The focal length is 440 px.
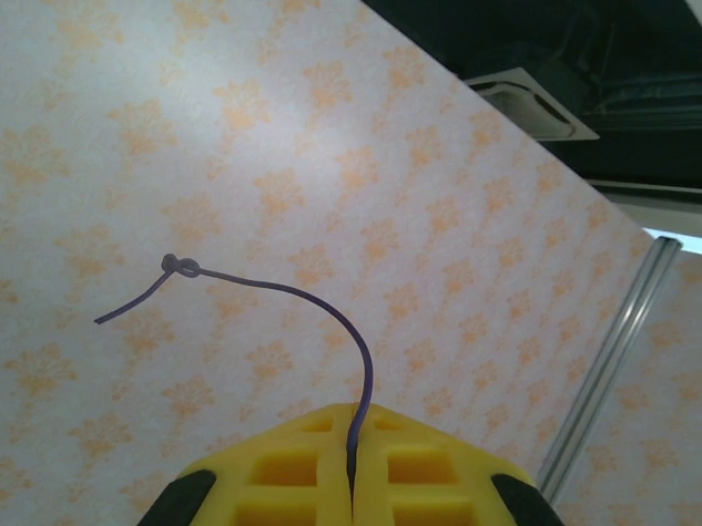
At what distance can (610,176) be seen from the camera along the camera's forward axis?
324.7cm

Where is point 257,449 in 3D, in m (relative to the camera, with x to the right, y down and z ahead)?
(-0.015, 0.031, 0.071)

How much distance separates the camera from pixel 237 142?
43.4 cm

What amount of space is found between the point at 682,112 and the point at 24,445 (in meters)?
3.461

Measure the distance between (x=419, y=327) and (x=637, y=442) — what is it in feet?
1.563

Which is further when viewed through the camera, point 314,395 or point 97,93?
point 314,395

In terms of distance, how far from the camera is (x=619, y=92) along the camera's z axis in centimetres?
294.3

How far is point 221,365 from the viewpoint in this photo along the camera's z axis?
488mm

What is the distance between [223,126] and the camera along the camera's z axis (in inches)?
16.69

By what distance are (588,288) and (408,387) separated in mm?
375

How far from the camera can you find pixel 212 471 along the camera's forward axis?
6.4 cm

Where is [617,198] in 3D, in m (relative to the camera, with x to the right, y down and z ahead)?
(1.985, -0.480, 3.249)

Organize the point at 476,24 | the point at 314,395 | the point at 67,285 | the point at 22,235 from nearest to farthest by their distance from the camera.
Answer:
the point at 22,235 → the point at 67,285 → the point at 314,395 → the point at 476,24

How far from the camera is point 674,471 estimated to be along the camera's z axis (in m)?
0.697

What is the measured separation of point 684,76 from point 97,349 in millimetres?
3387

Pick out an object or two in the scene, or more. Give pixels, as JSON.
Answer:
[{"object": "thin purple cable", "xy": [366, 364]}, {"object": "small knot", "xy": [180, 266]}]

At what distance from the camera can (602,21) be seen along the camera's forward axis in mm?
2838

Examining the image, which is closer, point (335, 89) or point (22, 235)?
point (22, 235)
